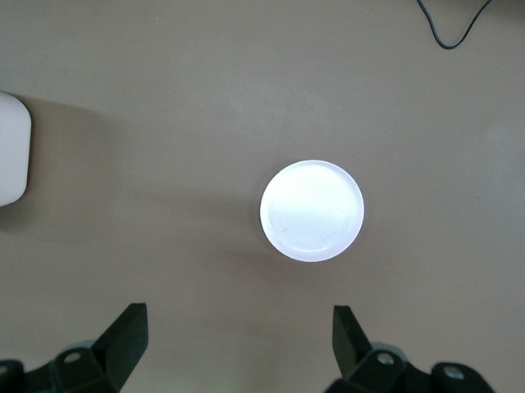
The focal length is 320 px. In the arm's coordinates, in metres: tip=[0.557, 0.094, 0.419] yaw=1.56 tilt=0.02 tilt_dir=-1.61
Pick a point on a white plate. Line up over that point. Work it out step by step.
White plate: pixel (312, 210)
Where the gripper would land: (261, 205)
Error right in the picture: about 0.092 m
Error up in the picture: about -0.011 m
Picture right, in the arm's axes = (cos(yaw), sin(yaw)) = (cos(1.56), sin(1.56)) = (0.011, 1.000)
Picture up, in the arm's axes = (-sin(yaw), cos(yaw)) = (-1.000, 0.011)
Move = error right * picture right + error up * picture up = 0.092 * (0.011, 1.000) + (-0.011) * (-1.000, 0.011) = (0.012, 0.092) m
Target = tip + move = (0.557, 0.094) + (0.012, 0.092) = (0.569, 0.186) m
Distance to move = sqrt(0.012^2 + 0.092^2) = 0.093 m
Lined up to begin with (within 0.02 m)? 0.093 >= 0.02, so no
